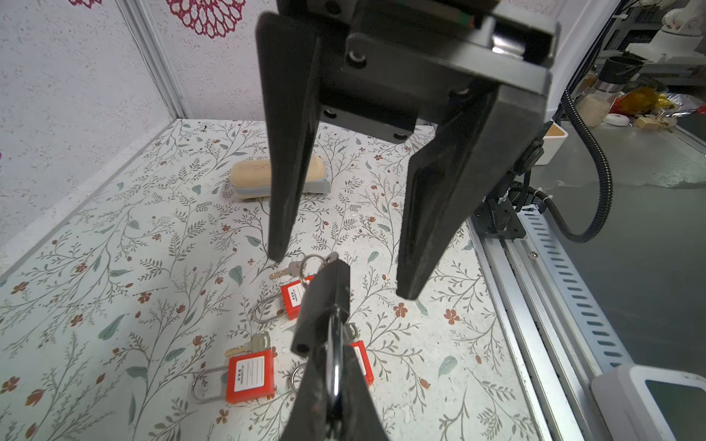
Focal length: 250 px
Give me the direct distance from the tan block at (252, 178) to the spot at (578, 365). Use cm. Number only.
49.9
Next: the spot at (571, 367) or the spot at (256, 185), which is closer to the camera?
spot at (571, 367)
How far is the spot at (268, 295) from me, looking through this camera? Use cm. Number only.
34.0
need distance the spot at (108, 219) to the spot at (571, 367)
Use cm. Number only.
70.7
